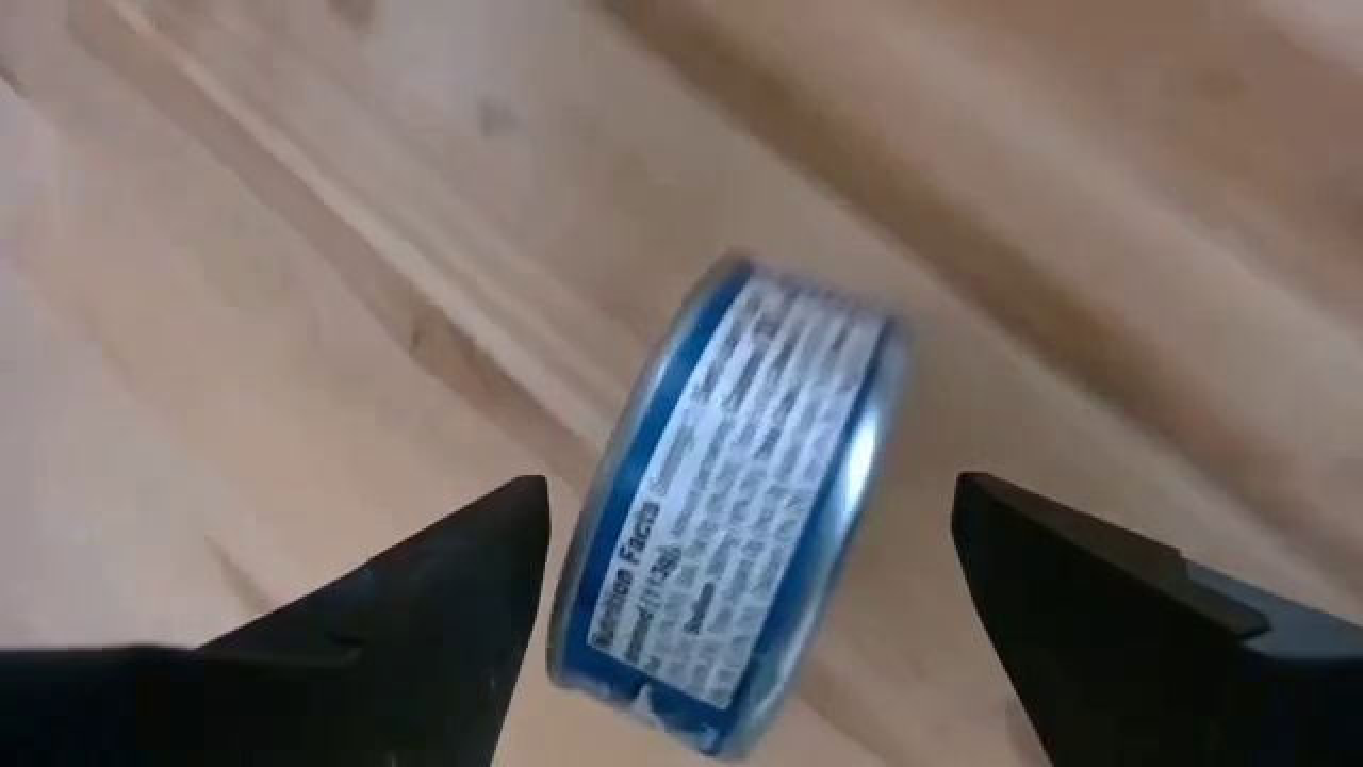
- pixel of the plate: plate not visible
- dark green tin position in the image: not in frame
